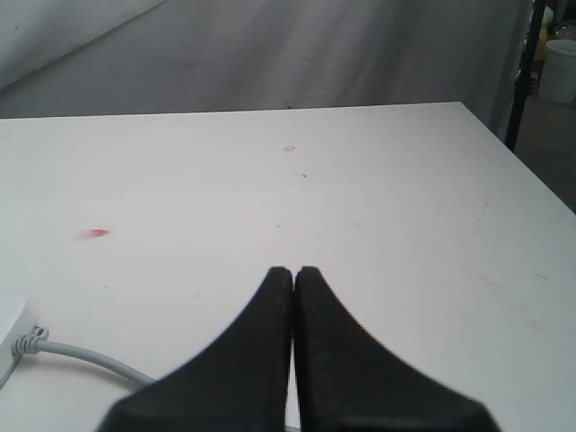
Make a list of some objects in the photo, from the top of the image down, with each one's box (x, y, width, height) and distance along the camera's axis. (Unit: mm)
gray fabric curtain: [0, 0, 531, 130]; 907 mm
black metal pole: [505, 0, 41, 151]; 924 mm
white plastic bucket: [539, 40, 37, 64]; 2517 mm

